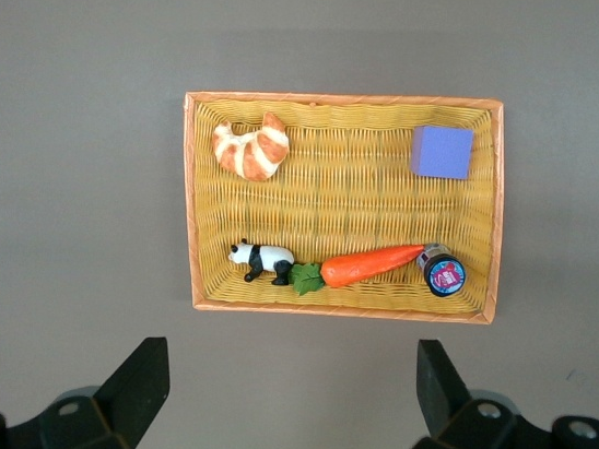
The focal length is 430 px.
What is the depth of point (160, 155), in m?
0.603
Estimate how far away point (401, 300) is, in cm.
57.2
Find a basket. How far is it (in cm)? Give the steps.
Pixel: (343, 195)
Edges: (187, 203), (501, 210)
Apparent size = √((501 − 187)² + (210 − 203)²) = 314 px
Real size ≈ 39.8 cm
Depth = focal length × real size / apparent size = 430 × 39.8 / 314 = 54.5 cm
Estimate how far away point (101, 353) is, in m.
0.644
